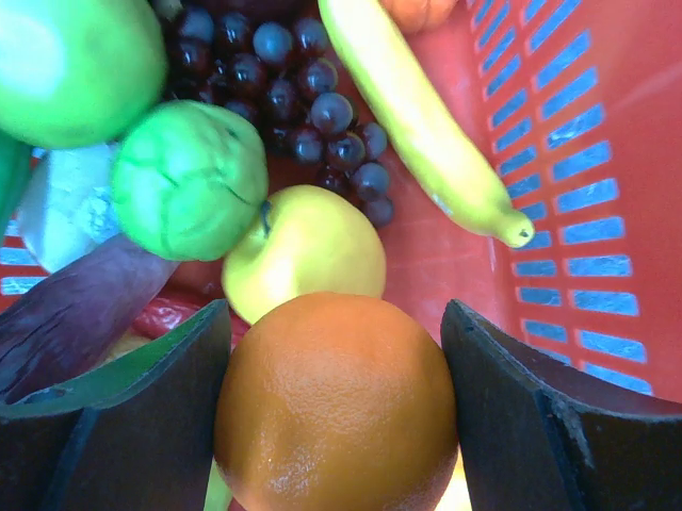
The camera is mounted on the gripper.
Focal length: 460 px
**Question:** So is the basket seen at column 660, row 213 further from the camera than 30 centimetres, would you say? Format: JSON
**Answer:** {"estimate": false}

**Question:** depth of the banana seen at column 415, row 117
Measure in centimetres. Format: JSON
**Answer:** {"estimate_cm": 24}

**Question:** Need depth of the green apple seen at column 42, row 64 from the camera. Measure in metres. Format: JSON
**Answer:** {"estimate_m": 0.16}

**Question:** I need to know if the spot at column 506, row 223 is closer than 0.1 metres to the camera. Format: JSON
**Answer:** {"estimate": false}

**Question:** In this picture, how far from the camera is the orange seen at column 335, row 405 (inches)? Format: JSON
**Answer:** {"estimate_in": 4}

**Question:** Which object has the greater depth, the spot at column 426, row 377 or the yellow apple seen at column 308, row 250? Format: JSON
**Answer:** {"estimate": "yellow apple seen at column 308, row 250"}

